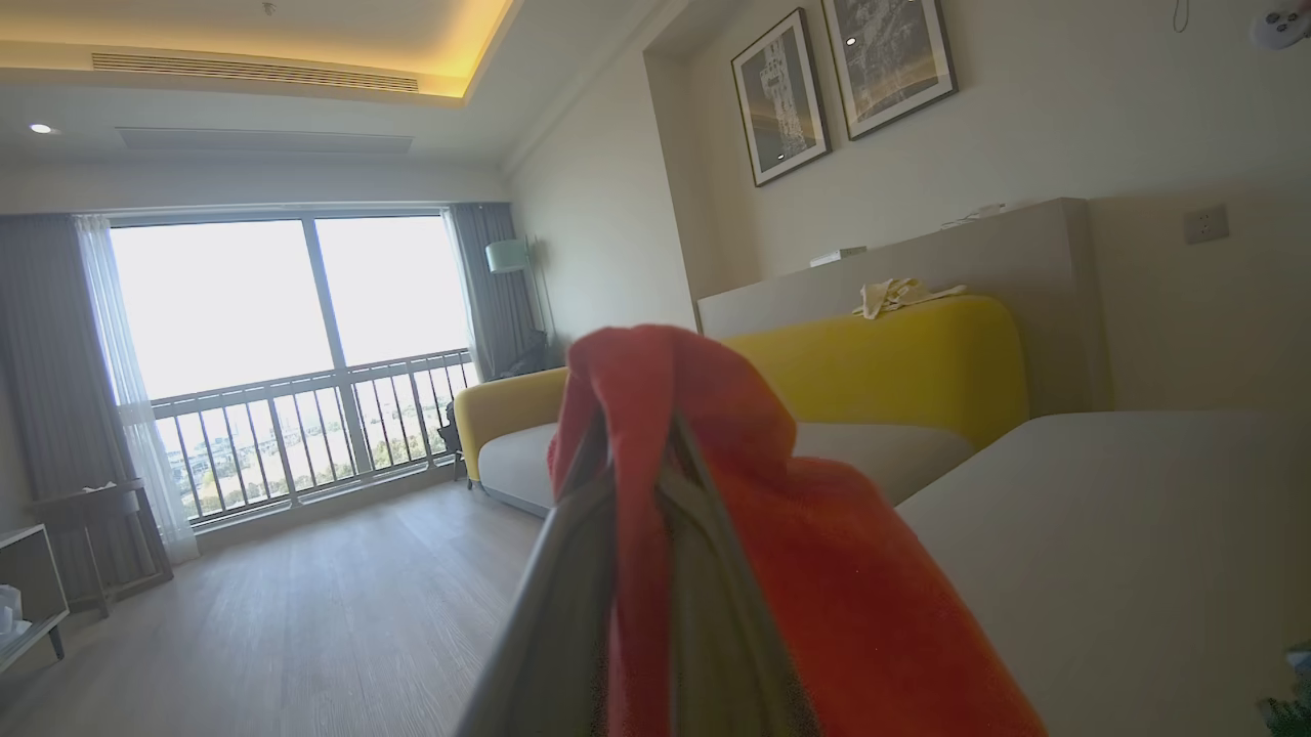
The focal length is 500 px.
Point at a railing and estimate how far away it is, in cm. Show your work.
Pixel: (270, 441)
Opposite edges: (311, 373), (333, 488)
Span in the image = √((333 - 311)² + (488 - 373)²) = 117 px
True span ≈ 71.3 cm
Depth = focal length · true span / span in the image = 500 · 71.3 / 117 = 304.7 cm
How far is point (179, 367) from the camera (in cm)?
269.8
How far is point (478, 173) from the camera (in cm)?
334.9
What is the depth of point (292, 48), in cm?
222.0
